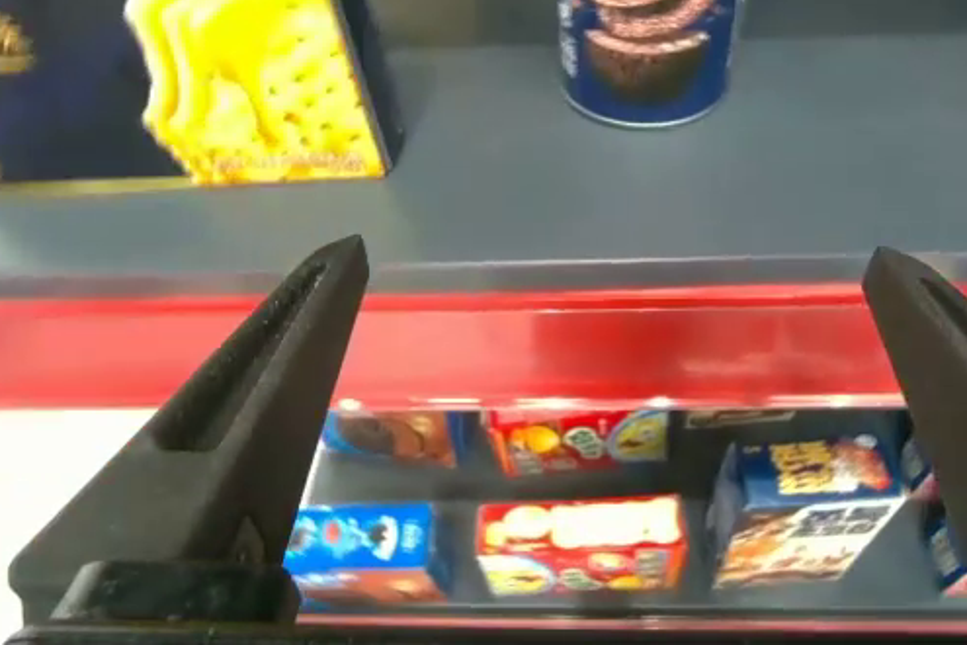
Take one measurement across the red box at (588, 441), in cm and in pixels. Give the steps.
Actual span: about 14.4 cm
Edges: (493, 443), (667, 441)
Span in the image = sqrt((667 - 493)^2 + (443 - 441)^2) = 174 px
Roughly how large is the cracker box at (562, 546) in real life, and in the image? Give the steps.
Actual span: about 14.4 cm
Edges: (477, 551), (686, 541)
Span in the image = sqrt((686 - 477)^2 + (551 - 541)^2) = 209 px
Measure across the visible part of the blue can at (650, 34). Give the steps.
Actual span: about 5.7 cm
Edges: (561, 34), (737, 34)
Span in the image = 737 - 561 = 176 px
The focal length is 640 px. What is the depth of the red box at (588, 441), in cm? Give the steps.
Depth = focal length * actual span / span in the image = 640 * 14.4 / 174 = 53.0 cm
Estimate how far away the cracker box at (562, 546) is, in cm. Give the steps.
Depth = focal length * actual span / span in the image = 640 * 14.4 / 209 = 44.1 cm
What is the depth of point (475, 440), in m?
0.566
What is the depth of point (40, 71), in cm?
18.6
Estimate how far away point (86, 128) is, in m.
0.200
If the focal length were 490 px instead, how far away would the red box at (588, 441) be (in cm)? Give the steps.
Depth = focal length * actual span / span in the image = 490 * 14.4 / 174 = 40.6 cm
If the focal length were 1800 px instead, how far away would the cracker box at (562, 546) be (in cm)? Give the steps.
Depth = focal length * actual span / span in the image = 1800 * 14.4 / 209 = 124.0 cm
